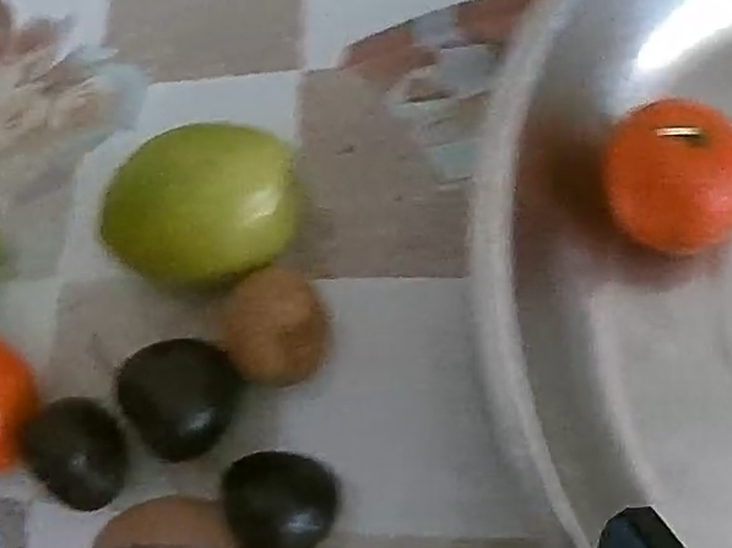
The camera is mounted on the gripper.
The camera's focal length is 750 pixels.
**Asked to hand over the left-hand one of the two as seen in the picture, which would you give, the small brown fruit located at (271, 320) or the small orange located at (679, 172)?**
the small brown fruit

**In a Cartesian frame with y pointing up over the image, would subtracting the y of the small brown fruit located at (271, 320) from the y of the small orange located at (679, 172) give a negative or positive number?**
positive

**Trimming the picture strip by strip from its bottom, does the small brown fruit located at (271, 320) survive longer than the small orange located at (679, 172)?**
no

**If the gripper were directly over the small orange located at (679, 172) but should be over the small brown fruit located at (271, 320), which way should it shift to correct the error, right or left?**
left

